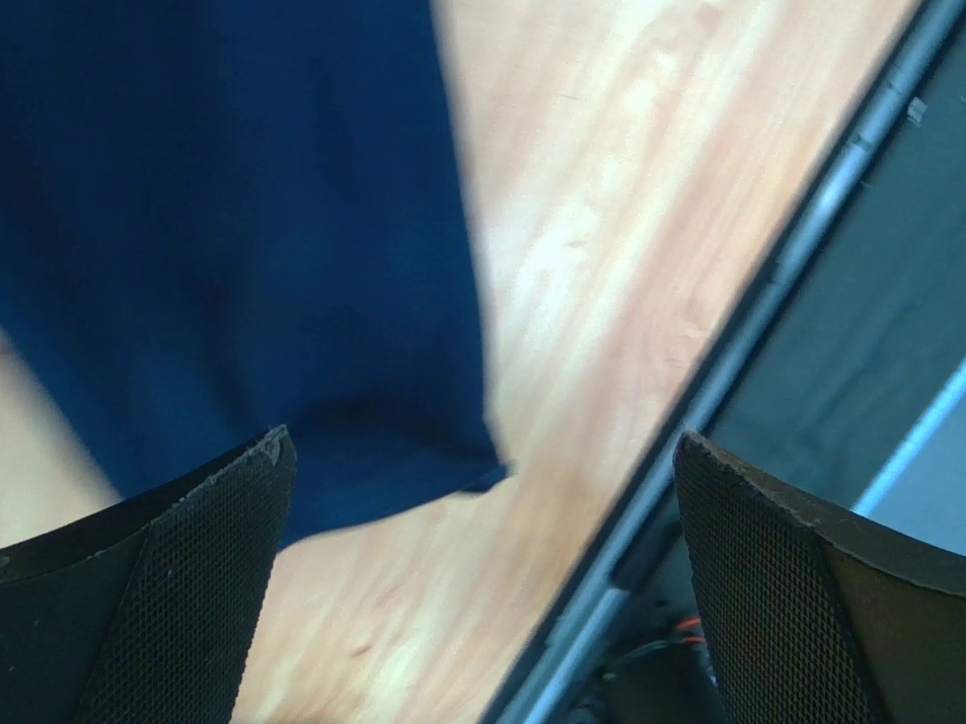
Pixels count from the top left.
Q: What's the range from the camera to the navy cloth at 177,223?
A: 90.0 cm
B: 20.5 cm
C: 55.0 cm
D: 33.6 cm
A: B
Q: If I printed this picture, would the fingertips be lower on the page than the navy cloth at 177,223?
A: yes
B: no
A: A
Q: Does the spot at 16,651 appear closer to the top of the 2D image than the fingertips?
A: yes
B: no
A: B
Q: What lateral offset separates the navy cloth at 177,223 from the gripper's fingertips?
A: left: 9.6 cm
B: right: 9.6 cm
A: A
